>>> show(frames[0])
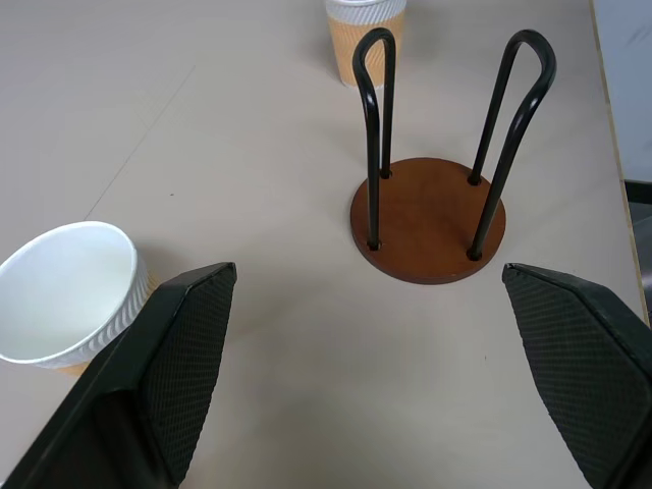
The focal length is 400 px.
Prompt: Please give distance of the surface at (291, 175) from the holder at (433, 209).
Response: 0.115 m

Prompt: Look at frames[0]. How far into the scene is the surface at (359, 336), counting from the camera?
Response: 0.245 m

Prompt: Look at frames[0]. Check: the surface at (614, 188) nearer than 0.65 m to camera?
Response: yes

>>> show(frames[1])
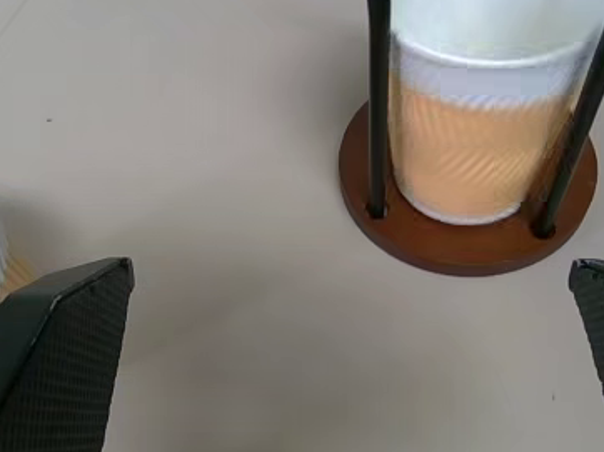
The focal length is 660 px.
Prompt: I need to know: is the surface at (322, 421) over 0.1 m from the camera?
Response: yes

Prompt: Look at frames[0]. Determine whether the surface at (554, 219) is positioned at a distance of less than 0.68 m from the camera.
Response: yes

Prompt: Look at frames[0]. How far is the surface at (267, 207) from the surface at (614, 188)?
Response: 0.250 m

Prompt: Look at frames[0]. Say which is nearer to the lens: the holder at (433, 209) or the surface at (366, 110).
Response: the surface at (366, 110)

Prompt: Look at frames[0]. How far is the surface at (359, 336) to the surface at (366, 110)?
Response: 0.133 m

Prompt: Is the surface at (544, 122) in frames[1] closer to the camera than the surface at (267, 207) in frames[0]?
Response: yes

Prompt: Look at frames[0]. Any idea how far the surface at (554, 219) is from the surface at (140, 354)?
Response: 0.281 m

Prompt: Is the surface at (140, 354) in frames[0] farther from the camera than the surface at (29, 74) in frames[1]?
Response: no

